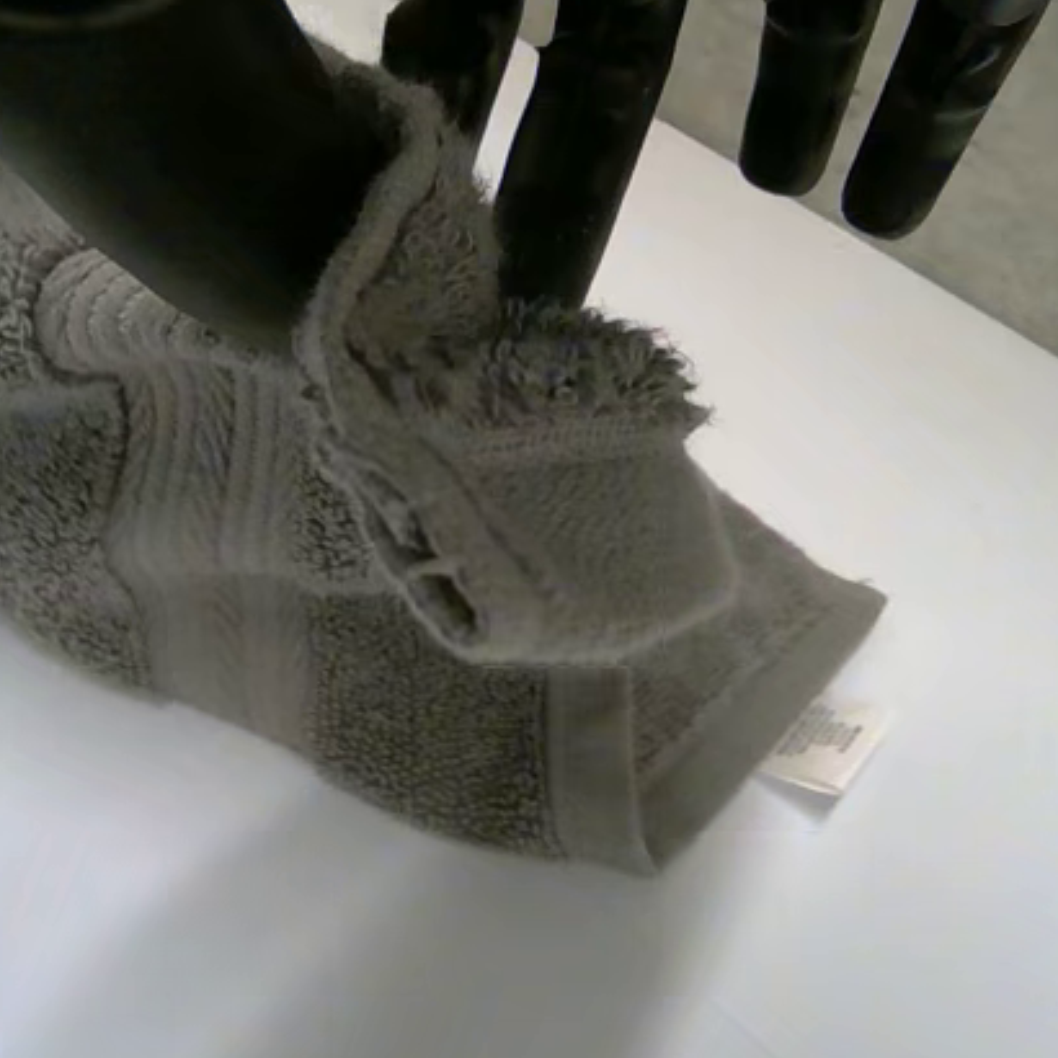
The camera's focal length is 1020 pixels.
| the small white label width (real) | 3.1 cm |
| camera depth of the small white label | 40.3 cm |
